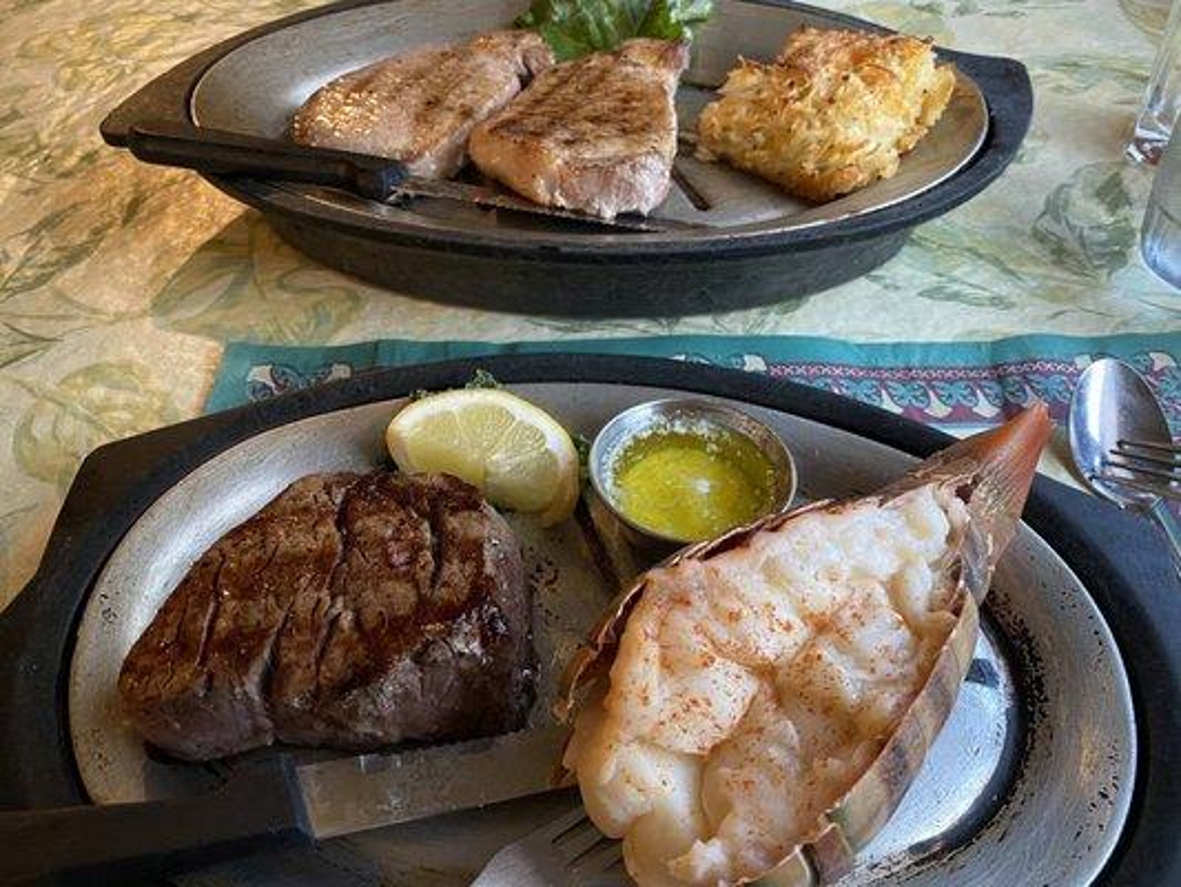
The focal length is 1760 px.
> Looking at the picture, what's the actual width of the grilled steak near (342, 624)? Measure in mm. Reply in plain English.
About 75 millimetres.
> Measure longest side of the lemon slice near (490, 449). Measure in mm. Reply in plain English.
Estimated 59 millimetres.
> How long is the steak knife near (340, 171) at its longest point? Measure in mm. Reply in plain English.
Maybe 217 millimetres.
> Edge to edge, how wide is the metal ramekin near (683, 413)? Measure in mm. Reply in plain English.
Close to 60 millimetres.
